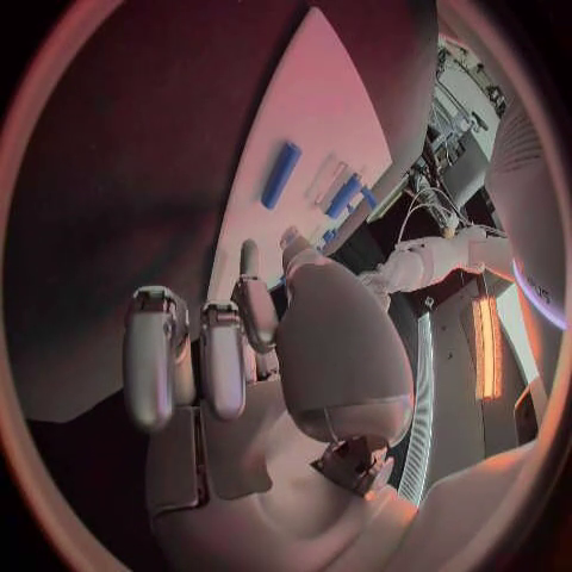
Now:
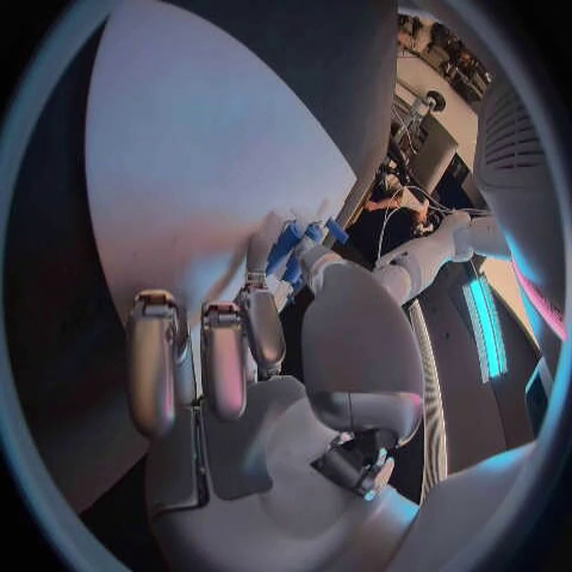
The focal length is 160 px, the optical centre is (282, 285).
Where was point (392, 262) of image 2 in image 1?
[409, 249]
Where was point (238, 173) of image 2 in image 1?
[328, 112]
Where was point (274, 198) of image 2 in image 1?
[338, 140]
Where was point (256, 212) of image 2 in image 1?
[327, 143]
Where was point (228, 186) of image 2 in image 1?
[321, 116]
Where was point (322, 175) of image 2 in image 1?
[367, 142]
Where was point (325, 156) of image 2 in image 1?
[372, 128]
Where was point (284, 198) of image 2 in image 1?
[342, 144]
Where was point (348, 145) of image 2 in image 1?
[389, 128]
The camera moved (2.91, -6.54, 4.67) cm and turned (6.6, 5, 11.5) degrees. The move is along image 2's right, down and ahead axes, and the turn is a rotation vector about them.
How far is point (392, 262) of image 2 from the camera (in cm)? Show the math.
In image 1: (409, 249)
Lens distortion: too large to triangulate
Estimated depth ≈ 34.8 cm
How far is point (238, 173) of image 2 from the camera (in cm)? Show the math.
In image 1: (328, 112)
Lens distortion: too large to triangulate
Estimated depth ≈ 7.3 cm
